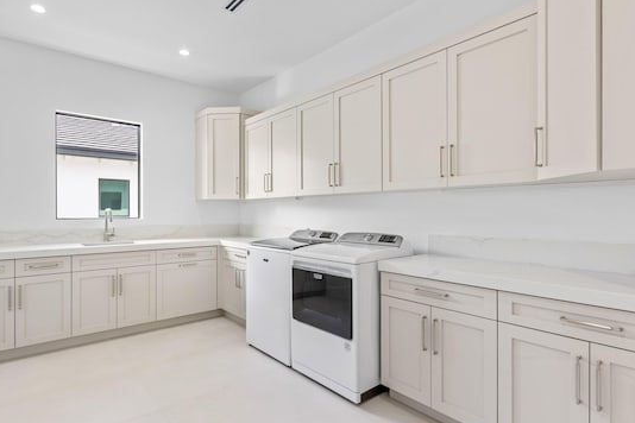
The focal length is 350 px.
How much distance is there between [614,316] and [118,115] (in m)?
4.34

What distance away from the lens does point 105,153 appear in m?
3.74

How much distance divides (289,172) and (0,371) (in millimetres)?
2848

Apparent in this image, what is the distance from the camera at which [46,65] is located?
10.6ft

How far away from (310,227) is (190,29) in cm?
215

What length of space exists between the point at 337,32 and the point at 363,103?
927mm

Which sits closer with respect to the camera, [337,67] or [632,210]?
[632,210]

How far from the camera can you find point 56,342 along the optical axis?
294cm

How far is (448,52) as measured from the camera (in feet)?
7.17

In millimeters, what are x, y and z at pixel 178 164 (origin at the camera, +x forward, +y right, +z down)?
(4221, -1729, -584)

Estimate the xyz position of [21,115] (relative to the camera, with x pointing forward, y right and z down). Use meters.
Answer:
(3.12, -2.81, -0.91)

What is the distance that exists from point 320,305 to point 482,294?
108cm

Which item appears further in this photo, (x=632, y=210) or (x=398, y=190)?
(x=398, y=190)

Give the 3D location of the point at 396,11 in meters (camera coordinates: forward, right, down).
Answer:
(2.86, 0.63, -1.61)

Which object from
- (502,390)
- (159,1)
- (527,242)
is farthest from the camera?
(159,1)

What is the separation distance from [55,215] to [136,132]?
125 cm

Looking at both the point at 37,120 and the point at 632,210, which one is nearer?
the point at 632,210

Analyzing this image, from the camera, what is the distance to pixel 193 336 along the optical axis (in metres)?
3.37

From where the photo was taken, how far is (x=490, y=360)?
180 cm

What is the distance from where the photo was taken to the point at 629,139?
4.48ft

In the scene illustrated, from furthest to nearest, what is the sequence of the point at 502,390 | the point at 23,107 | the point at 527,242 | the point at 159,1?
the point at 23,107 → the point at 159,1 → the point at 527,242 → the point at 502,390

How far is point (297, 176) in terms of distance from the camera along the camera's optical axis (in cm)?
331

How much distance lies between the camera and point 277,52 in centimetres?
352
